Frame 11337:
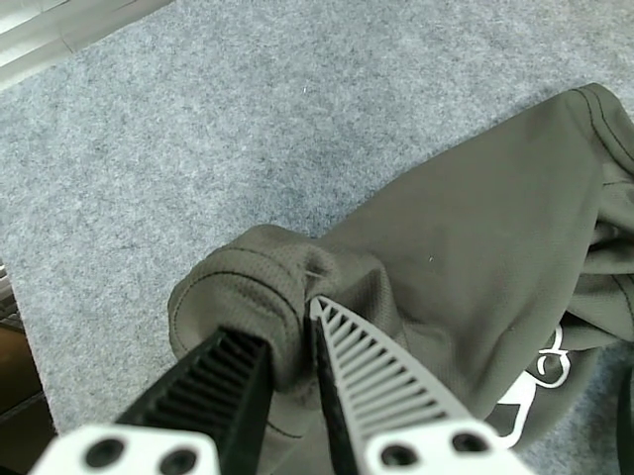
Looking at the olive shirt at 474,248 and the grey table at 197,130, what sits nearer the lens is the olive shirt.
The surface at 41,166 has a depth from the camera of 29.8 cm.
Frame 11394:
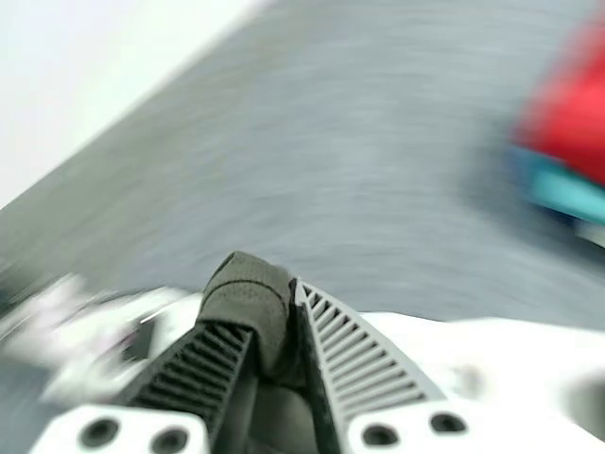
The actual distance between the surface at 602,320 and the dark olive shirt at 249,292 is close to 33.5 cm.
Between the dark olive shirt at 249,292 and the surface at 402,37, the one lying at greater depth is the surface at 402,37.
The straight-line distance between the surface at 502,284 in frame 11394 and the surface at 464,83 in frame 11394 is 24.4 cm.
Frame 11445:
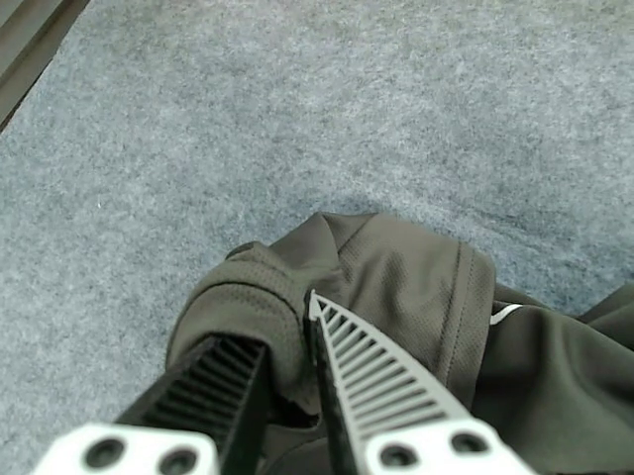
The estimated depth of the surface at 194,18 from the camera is 33.0 cm.
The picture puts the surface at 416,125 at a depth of 25.7 cm.
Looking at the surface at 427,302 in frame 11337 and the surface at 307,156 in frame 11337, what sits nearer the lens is the surface at 427,302 in frame 11337.
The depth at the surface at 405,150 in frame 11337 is 27.4 cm.
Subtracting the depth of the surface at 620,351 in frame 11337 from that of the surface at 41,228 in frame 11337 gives 5.8 cm.
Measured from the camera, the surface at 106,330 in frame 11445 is 26.9 cm away.
